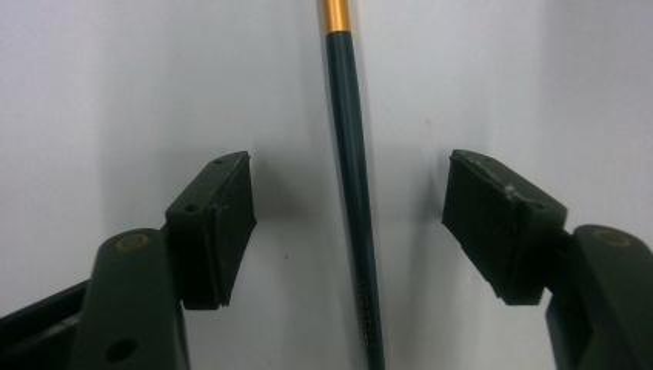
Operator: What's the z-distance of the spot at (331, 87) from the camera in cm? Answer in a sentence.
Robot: The spot at (331, 87) has a depth from the camera of 9.8 centimetres.
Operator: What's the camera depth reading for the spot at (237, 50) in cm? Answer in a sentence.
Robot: Relative to the camera, the spot at (237, 50) sits at a depth of 9.9 centimetres.
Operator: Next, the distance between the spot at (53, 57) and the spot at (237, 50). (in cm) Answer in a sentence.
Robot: The actual distance between the spot at (53, 57) and the spot at (237, 50) is close to 5.4 centimetres.
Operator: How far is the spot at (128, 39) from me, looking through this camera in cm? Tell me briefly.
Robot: The spot at (128, 39) is at a depth of 9.8 centimetres.
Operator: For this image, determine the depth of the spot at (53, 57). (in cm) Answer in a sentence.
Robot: Looking through the camera, the spot at (53, 57) is about 9.8 centimetres away.
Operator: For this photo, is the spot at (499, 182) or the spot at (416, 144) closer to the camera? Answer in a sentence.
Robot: Of the spot at (499, 182) and the spot at (416, 144), the camera is closer to the spot at (499, 182).
